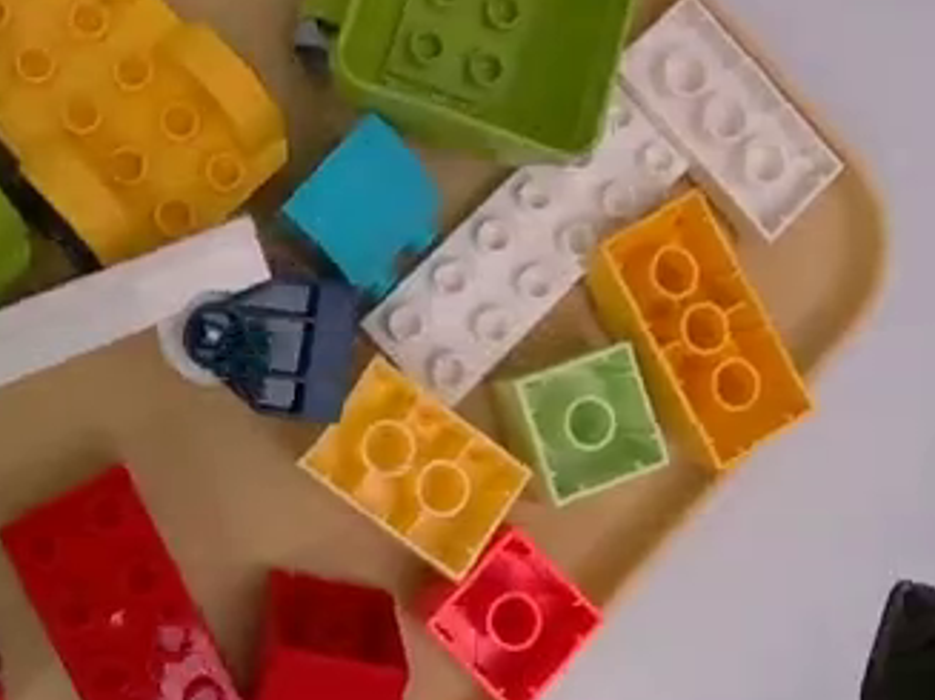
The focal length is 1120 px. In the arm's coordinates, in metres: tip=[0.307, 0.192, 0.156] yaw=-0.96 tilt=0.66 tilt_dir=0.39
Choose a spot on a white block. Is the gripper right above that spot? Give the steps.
White block: pixel (87, 312)
Where the gripper would land: (203, 526)
Error right in the picture ≈ -0.027 m
Error up in the picture ≈ 0.047 m
Picture right, in the arm's axes = (cos(yaw), sin(yaw)) = (cos(-0.96), sin(-0.96)) = (0.574, -0.819)
Picture up, in the arm's axes = (-sin(yaw), cos(yaw)) = (0.819, 0.574)
Move = error right · picture right + error up · picture up = -0.027 · (0.574, -0.819) + 0.047 · (0.819, 0.574) = (0.023, 0.049) m
Target = tip + move = (0.307, 0.192) + (0.023, 0.049) = (0.330, 0.241) m
Length of the move = √(0.023² + 0.049²) = 0.054 m
Lined up (within 0.02 m)? 0.054 ≥ 0.02, so no
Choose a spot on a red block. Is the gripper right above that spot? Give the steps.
Red block: pixel (95, 567)
Where the gripper would land: (203, 526)
Error right in the picture ≈ -0.025 m
Error up in the picture ≈ -0.007 m
Picture right, in the arm's axes = (cos(yaw), sin(yaw)) = (cos(-0.96), sin(-0.96)) = (0.574, -0.819)
Picture up, in the arm's axes = (-sin(yaw), cos(yaw)) = (0.819, 0.574)
Move = error right · picture right + error up · picture up = -0.025 · (0.574, -0.819) + (-0.007) · (0.819, 0.574) = (-0.020, 0.016) m
Target = tip + move = (0.307, 0.192) + (-0.020, 0.016) = (0.287, 0.208) m
Length of the move = √((-0.020)² + 0.016²) = 0.026 m
Lined up (within 0.02 m)? 0.026 ≥ 0.02, so no
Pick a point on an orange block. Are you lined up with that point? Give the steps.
Orange block: pixel (667, 281)
Where the gripper would land: (203, 526)
Error right in the picture ≈ 0.118 m
Error up in the picture ≈ 0.061 m
Picture right, in the arm's axes = (cos(yaw), sin(yaw)) = (cos(-0.96), sin(-0.96)) = (0.574, -0.819)
Picture up, in the arm's axes = (-sin(yaw), cos(yaw)) = (0.819, 0.574)
Move = error right · picture right + error up · picture up = 0.118 · (0.574, -0.819) + 0.061 · (0.819, 0.574) = (0.118, -0.062) m
Target = tip + move = (0.307, 0.192) + (0.118, -0.062) = (0.425, 0.130) m
Length of the move = √(0.118² + (-0.062)²) = 0.133 m
Lined up (within 0.02 m)? 0.133 ≥ 0.02, so no
